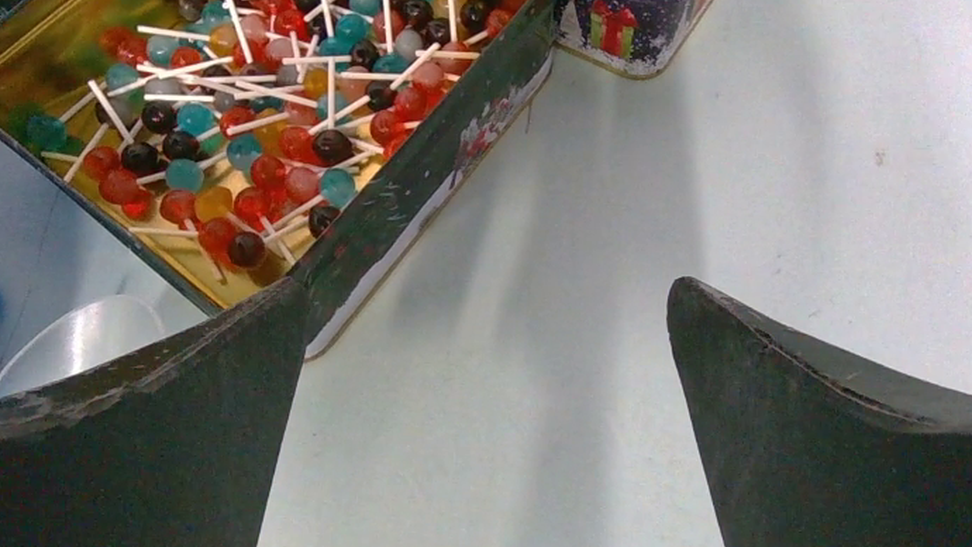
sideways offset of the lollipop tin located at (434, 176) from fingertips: Left by 0.02 metres.
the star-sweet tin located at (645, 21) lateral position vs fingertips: Right by 0.06 metres.
